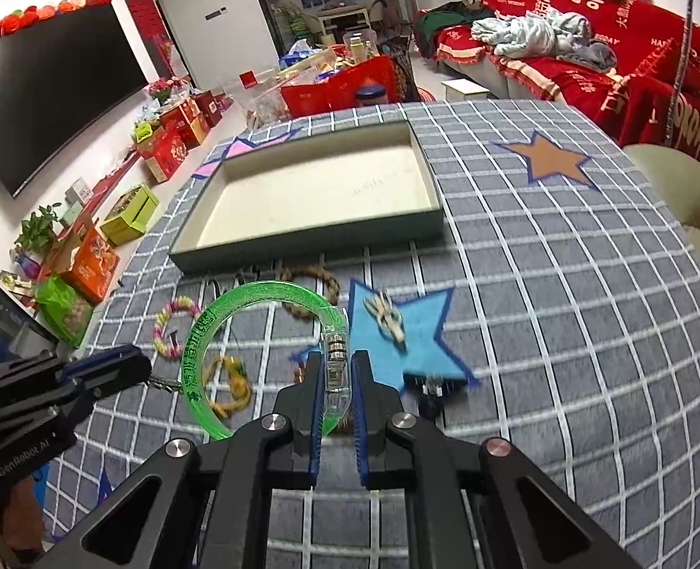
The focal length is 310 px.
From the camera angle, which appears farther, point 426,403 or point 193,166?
point 193,166

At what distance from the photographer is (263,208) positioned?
0.370 meters

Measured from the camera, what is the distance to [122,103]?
1.847 m

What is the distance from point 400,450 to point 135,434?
264 millimetres

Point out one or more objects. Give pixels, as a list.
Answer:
- green bangle (222,338)

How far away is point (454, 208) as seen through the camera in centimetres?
30.2

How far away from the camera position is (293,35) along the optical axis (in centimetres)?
424.9

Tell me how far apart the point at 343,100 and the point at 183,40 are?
455.9 centimetres

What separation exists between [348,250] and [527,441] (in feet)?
0.735

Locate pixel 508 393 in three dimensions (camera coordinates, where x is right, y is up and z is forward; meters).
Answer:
(0.108, -0.073, 0.183)

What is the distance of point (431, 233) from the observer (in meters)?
0.276

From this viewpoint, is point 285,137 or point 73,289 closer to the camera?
point 285,137

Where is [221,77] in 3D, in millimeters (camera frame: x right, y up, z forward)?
(-1899, 3134, 3647)

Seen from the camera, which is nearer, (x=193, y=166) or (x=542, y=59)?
(x=542, y=59)

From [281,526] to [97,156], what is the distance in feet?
8.656

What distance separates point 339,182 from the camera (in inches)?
14.49

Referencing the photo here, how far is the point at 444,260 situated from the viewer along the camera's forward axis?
10.41 inches

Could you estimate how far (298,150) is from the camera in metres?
0.419
